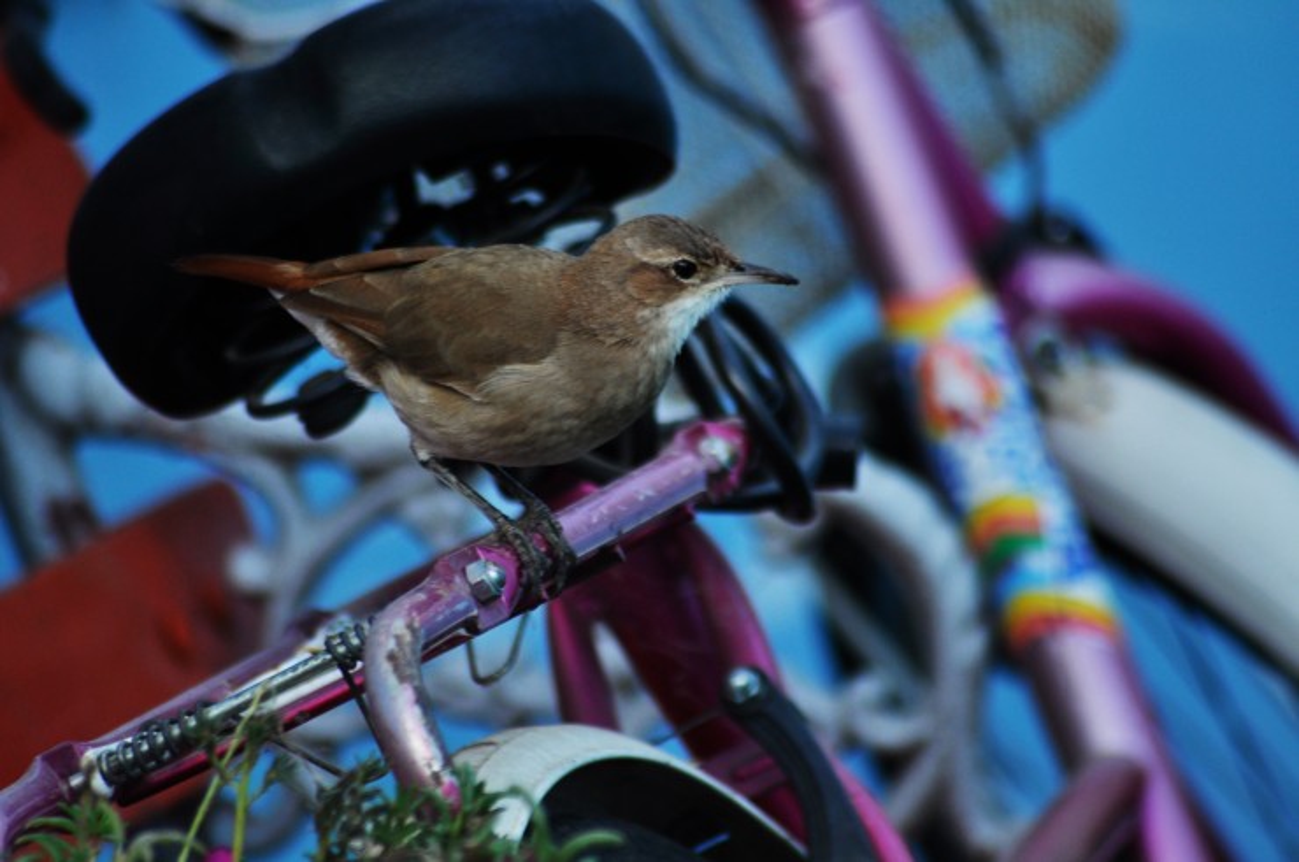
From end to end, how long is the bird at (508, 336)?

18.0 centimeters

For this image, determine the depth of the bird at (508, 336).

84.0 centimeters

